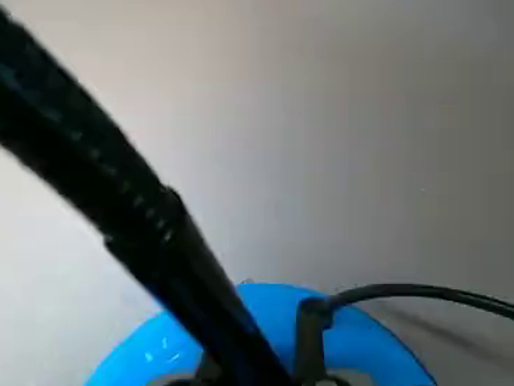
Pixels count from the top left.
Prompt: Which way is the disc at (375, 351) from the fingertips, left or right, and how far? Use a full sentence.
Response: With respect to the gripper tips, the lateral displacement of the disc at (375, 351) is 3.1 cm to the right.

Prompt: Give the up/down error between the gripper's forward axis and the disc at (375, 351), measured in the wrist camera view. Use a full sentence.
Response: On the wrist cam picture, the disc at (375, 351) is away from where the fingers aim, vertically, by 1.0 cm down.

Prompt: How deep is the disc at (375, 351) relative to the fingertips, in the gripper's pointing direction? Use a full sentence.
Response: The disc at (375, 351) lies ahead of the gripper tips, along the gripper axis, by 1.4 cm.

